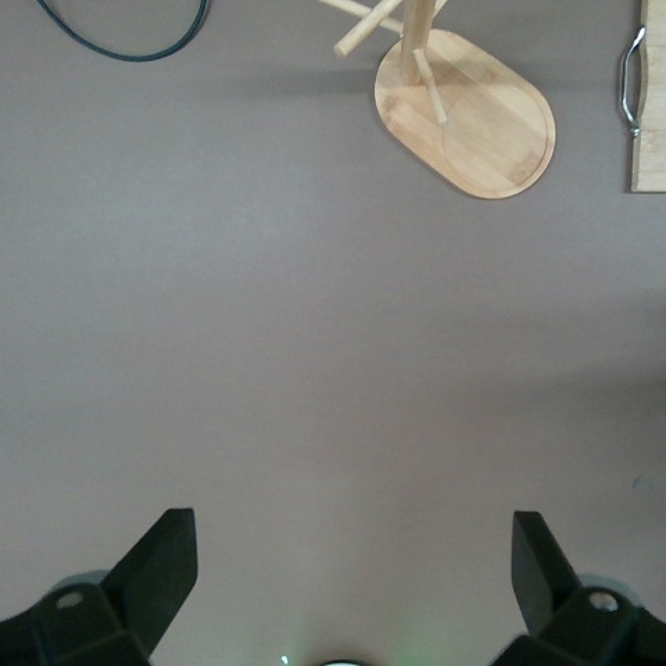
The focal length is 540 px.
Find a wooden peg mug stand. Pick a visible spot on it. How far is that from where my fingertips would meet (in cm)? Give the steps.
Where the fingertips would meet: pixel (353, 542), depth: about 16.4 cm
Wooden peg mug stand: pixel (486, 156), depth: about 60.9 cm
Ahead = object depth - fingertip depth = 60.9 - 16.4 = 44.5 cm
Right of the fingertips: about 12.3 cm
Down from the fingertips: about -27.0 cm
Straight-line distance = sqrt(ahead^2 + right^2 + down^2) = sqrt(44.5^2 + 12.3^2 + (-27.0)^2) = 53.5 cm
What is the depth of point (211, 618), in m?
0.70
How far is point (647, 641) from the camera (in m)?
0.10
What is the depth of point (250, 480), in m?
0.68
